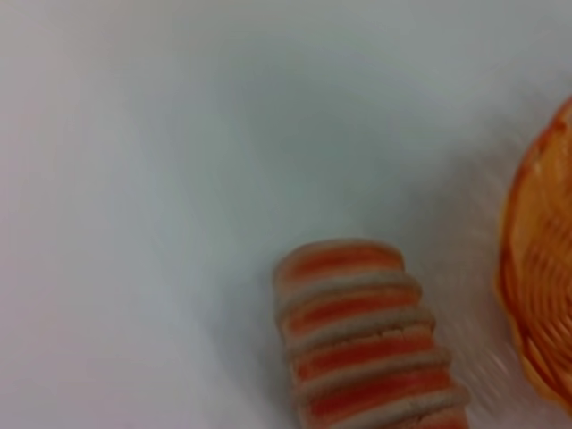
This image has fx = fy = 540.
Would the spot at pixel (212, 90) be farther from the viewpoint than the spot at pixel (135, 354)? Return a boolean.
true

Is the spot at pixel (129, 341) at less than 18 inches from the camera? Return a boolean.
true

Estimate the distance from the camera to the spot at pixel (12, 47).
Estimated at 10.2 inches.

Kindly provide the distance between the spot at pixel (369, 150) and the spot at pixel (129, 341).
Close to 5.6 inches.

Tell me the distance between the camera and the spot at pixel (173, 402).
I'd estimate 8.2 inches.

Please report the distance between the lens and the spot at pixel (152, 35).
Its depth is about 10.9 inches.

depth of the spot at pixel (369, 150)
The camera is 10.6 inches from the spot at pixel (369, 150).

